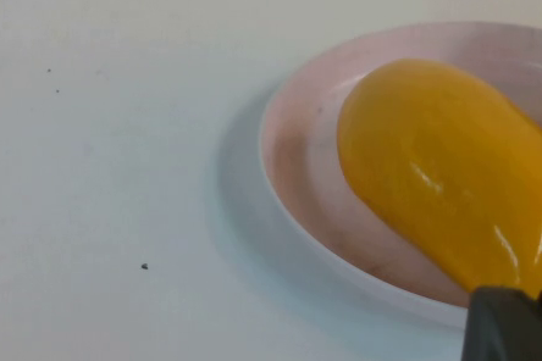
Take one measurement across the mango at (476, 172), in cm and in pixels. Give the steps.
True size ≈ 5.9 cm
Edge pixels: (416, 245), (524, 116)
Size in pixels = sqrt((524 - 416)^2 + (245 - 116)^2) = 168 px
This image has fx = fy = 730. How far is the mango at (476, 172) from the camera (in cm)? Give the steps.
Depth = focal length * true size / size in pixels = 730 * 5.9 / 168 = 25.6 cm
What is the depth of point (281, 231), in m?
0.30
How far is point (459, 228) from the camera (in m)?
0.24
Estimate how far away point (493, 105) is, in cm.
25.9
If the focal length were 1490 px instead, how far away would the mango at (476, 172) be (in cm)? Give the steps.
Depth = focal length * true size / size in pixels = 1490 * 5.9 / 168 = 52.3 cm
